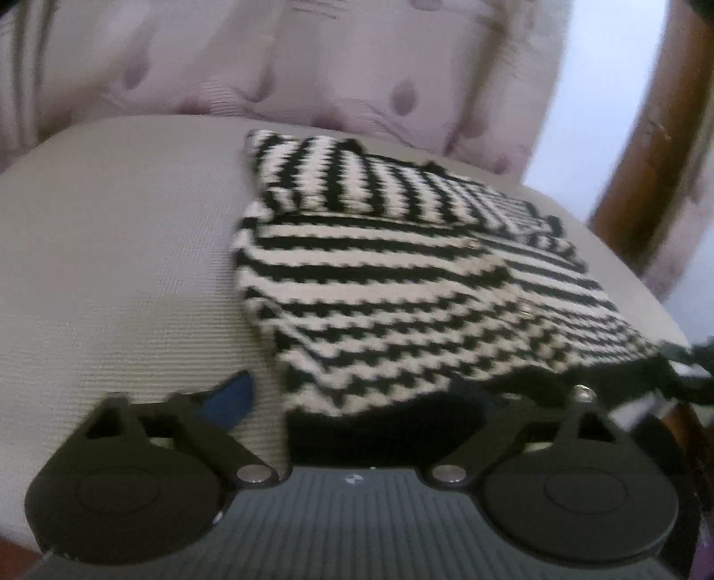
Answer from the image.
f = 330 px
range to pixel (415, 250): 10.7 in
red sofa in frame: no
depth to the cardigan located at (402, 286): 9.1 in
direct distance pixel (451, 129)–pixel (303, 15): 15.0 in
